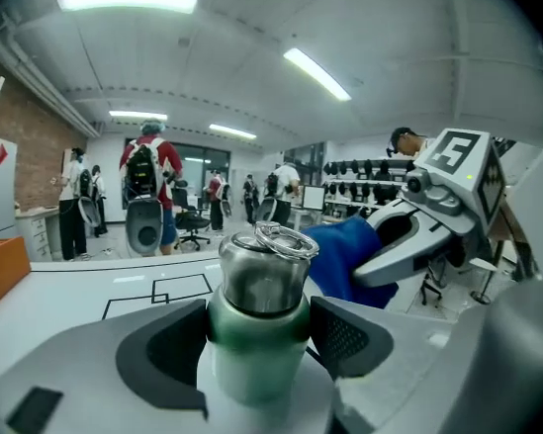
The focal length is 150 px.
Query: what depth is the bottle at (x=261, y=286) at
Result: approx. 0.06 m
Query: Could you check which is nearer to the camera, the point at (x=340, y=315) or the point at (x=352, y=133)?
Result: the point at (x=340, y=315)
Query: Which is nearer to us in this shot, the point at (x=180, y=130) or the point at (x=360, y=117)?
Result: the point at (x=360, y=117)
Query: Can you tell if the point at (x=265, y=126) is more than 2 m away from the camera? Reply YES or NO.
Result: YES
